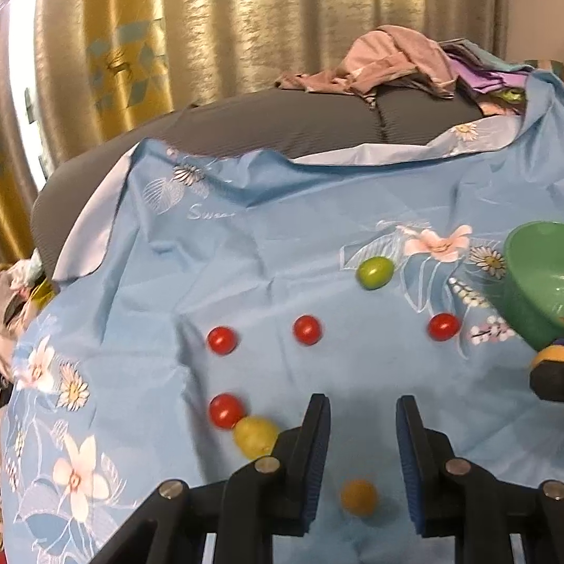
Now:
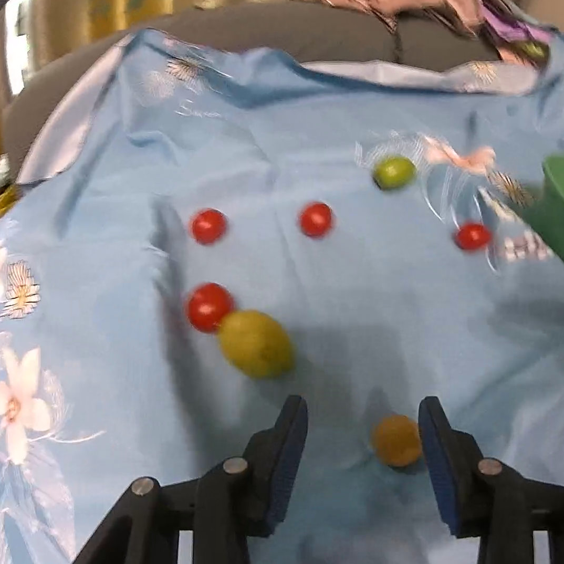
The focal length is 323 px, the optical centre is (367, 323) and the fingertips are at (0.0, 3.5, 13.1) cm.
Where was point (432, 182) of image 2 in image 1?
[410, 276]
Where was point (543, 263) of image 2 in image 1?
[505, 345]
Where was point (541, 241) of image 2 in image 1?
[503, 324]
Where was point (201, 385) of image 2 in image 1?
[222, 471]
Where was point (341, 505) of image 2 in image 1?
[322, 552]
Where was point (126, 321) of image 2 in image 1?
[163, 421]
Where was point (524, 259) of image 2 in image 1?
[487, 343]
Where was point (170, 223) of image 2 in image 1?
[190, 338]
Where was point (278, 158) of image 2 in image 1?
[274, 275]
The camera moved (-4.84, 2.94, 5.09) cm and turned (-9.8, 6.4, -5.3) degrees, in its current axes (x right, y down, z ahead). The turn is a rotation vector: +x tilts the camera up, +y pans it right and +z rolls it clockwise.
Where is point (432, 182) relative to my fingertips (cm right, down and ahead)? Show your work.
In image 1: (410, 276)
Lens distortion: too large to triangulate
Depth by eye ≈ 29.4 cm
Right of the camera ≈ 6.5 cm
Down from the camera ≈ -14.0 cm
Offset = (right, down, depth) - fingertips = (6.5, -14.0, 29.4) - (0.0, 3.5, 13.1) = (6.5, -17.5, 16.3) cm
If I closed now, would that point be between the fingertips? no
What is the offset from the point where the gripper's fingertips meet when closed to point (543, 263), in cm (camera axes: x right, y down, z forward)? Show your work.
In image 1: (505, 345)
Lens distortion: too large to triangulate
Depth by eye ≈ 22.6 cm
Right of the camera ≈ 14.0 cm
Down from the camera ≈ -4.8 cm
Offset = (right, down, depth) - fingertips = (14.0, -4.8, 22.6) - (0.0, 3.5, 13.1) = (14.0, -8.3, 9.5) cm
If I closed now, would that point be between the fingertips? no
